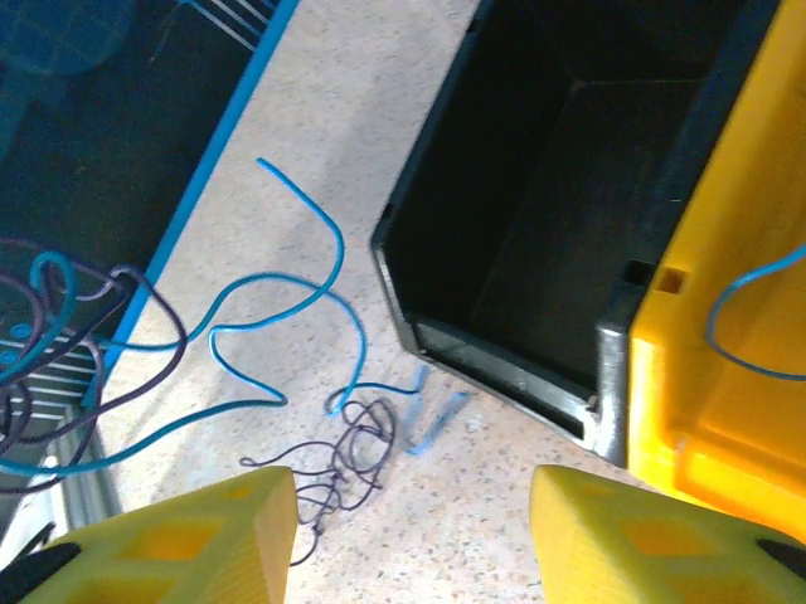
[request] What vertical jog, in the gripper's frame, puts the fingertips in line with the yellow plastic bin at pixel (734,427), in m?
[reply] down: 0.042 m
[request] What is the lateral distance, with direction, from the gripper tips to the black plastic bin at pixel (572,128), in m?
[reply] right: 0.085 m
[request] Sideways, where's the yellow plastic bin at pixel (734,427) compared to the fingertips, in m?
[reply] right: 0.115 m
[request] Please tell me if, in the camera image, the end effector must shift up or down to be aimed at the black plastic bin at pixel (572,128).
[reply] up
